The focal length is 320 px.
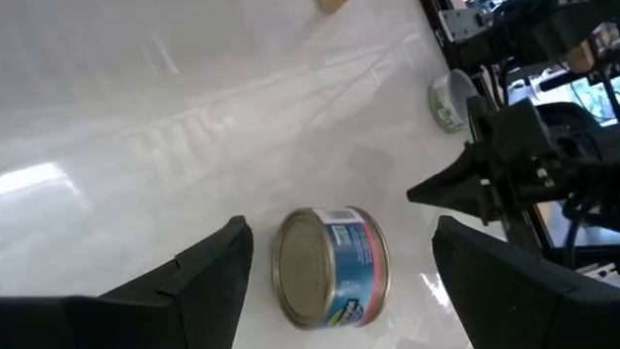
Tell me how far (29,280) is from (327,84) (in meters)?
0.283

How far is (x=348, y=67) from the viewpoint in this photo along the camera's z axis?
368mm

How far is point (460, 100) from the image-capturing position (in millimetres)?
455

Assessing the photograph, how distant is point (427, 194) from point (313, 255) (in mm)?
173

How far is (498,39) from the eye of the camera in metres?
0.460

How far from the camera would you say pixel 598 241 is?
482mm

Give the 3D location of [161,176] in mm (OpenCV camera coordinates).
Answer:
(-102, 1, 218)

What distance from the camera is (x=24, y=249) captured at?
16.8cm

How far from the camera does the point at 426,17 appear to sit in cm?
51.8

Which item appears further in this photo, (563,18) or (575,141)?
(563,18)

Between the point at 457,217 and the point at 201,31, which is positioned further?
the point at 457,217

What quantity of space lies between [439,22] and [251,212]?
45.3 centimetres

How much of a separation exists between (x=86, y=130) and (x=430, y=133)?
1.292ft

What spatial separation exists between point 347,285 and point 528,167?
0.563 feet

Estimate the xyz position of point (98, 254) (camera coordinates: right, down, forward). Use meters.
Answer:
(-0.125, 0.047, 0.187)

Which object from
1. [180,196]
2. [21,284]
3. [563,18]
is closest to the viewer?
[21,284]

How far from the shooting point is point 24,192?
174 mm

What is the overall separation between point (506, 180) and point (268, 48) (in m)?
0.247

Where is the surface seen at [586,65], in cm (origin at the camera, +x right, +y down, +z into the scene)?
(127.9, -50.2, 145.4)

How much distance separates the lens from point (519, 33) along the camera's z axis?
0.428 metres

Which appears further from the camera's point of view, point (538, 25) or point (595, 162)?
point (538, 25)

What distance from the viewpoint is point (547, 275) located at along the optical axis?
63mm

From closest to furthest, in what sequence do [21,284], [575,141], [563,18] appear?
[21,284]
[575,141]
[563,18]
